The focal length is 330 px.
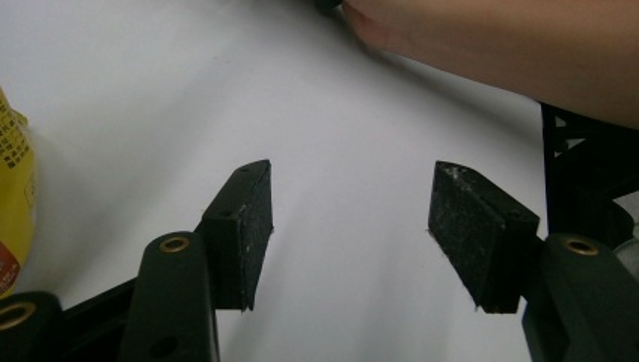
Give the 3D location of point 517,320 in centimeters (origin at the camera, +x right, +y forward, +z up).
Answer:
(12.4, 20.3, -8.7)

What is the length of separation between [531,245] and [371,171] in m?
0.151

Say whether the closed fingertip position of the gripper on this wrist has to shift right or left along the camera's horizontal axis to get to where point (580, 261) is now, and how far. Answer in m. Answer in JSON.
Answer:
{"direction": "right", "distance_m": 0.041}

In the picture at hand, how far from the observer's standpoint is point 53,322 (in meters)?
0.053

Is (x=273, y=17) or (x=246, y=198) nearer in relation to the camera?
(x=246, y=198)

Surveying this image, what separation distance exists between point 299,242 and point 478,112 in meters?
0.212

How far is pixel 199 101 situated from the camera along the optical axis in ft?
0.665

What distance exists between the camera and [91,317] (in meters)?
0.061

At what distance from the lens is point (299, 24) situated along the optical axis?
268 millimetres

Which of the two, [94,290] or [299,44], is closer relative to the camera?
[94,290]

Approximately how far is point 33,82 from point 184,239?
0.571ft

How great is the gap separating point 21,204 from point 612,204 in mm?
449

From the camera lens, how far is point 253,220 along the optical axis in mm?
84

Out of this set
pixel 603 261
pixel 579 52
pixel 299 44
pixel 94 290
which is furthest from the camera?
pixel 299 44

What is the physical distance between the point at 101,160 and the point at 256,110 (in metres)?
0.092

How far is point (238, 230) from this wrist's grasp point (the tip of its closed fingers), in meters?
0.049

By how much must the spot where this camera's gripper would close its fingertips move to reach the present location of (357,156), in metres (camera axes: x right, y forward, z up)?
(0.016, 0.111, 0.019)

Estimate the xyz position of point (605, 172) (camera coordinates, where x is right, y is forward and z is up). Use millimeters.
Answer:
(365, 415, 11)

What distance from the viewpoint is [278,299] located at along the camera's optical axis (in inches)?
6.39

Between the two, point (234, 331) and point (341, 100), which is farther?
point (341, 100)

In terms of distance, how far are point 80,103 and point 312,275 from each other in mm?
157

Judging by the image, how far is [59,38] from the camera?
0.629ft

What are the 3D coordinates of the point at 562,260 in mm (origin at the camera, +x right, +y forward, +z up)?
(48, 64, -15)

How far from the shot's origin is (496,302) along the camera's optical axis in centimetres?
7.8

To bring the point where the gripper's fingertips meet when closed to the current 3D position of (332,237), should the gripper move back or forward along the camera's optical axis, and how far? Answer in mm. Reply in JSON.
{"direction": "forward", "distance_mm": 76}

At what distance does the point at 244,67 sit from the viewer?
22.8 cm

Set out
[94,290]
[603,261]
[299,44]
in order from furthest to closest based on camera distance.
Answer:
[299,44]
[94,290]
[603,261]
